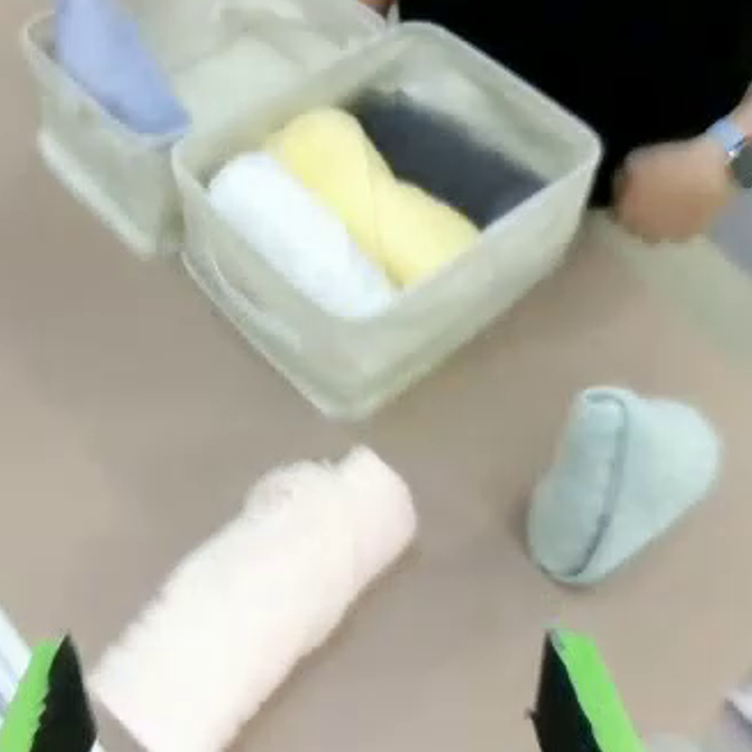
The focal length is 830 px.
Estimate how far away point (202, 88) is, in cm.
81.0
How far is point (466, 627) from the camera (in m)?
0.571
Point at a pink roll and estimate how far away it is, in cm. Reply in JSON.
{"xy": [255, 608], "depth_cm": 49.5}
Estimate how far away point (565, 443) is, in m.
0.469
